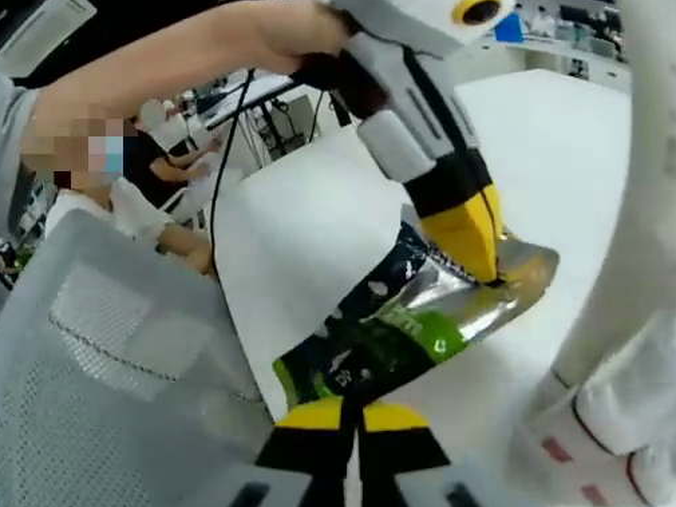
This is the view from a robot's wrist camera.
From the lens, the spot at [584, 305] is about 2.9 inches away.
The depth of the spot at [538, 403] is 4.2 inches.
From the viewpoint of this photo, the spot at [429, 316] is 4.7 inches away.
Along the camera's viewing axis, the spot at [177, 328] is 8.3 inches out.
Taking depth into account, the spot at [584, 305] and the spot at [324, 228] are 9.2 inches apart.
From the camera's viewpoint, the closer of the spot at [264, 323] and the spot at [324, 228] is the spot at [264, 323].
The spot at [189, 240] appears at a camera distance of 27.8 inches.
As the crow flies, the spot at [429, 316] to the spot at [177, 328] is 8.1 inches.
